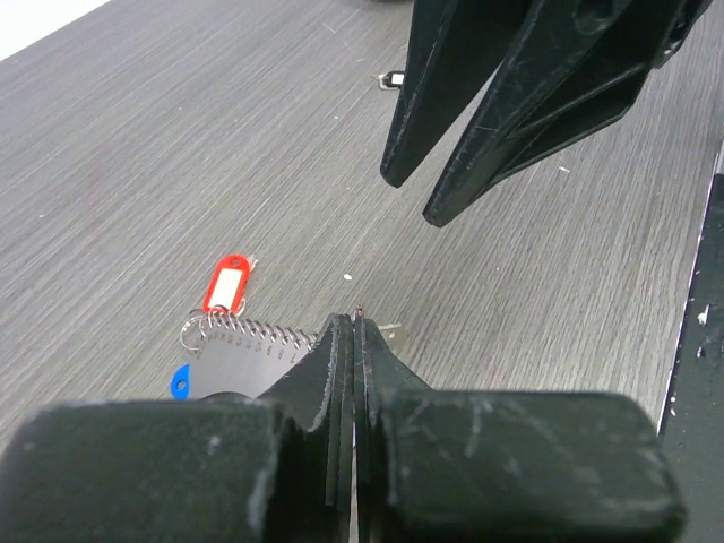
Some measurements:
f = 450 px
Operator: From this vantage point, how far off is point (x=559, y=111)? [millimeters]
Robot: Approx. 137 mm.
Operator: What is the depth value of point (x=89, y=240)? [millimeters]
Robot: Approx. 325 mm.
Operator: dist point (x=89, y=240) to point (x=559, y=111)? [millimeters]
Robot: Approx. 324 mm.
